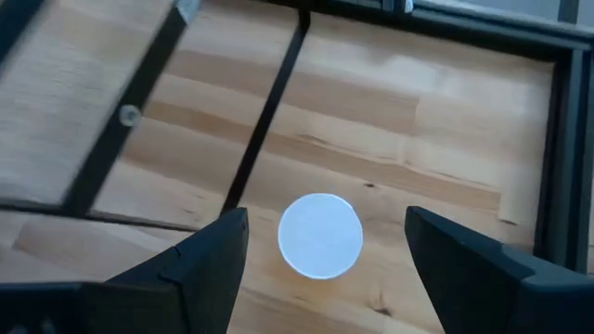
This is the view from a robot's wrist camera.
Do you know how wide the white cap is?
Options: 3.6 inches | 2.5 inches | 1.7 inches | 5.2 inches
1.7 inches
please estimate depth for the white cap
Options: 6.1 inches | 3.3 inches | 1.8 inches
6.1 inches
